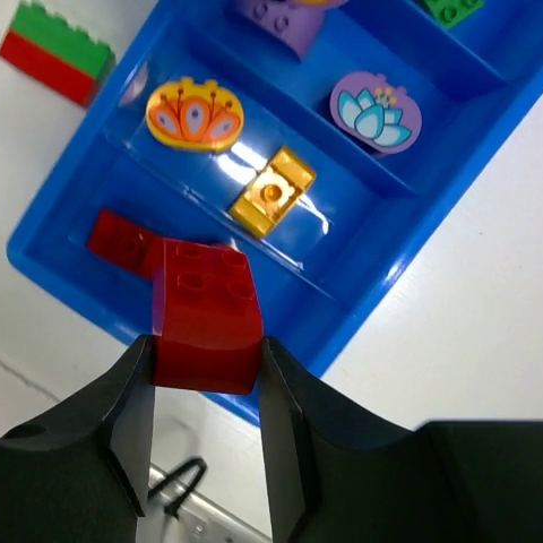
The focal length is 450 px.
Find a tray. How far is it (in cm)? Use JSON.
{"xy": [324, 268], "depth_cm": 33.5}
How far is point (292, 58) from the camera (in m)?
0.309
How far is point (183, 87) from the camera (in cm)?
28.2
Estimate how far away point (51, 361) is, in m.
0.355
